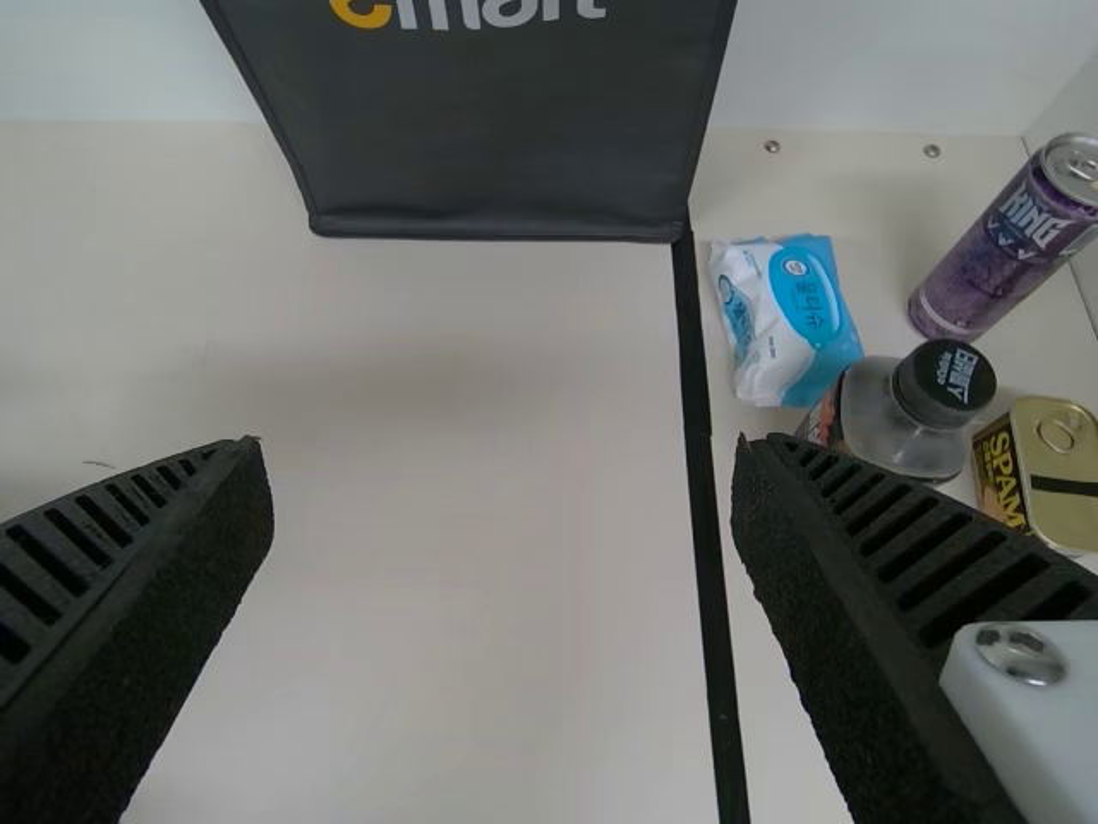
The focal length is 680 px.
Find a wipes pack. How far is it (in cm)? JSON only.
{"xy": [790, 318], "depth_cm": 45.2}
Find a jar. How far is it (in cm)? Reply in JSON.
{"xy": [908, 414], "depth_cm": 32.5}
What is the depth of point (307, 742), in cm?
38.3
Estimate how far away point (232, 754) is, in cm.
38.0
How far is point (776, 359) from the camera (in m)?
0.450
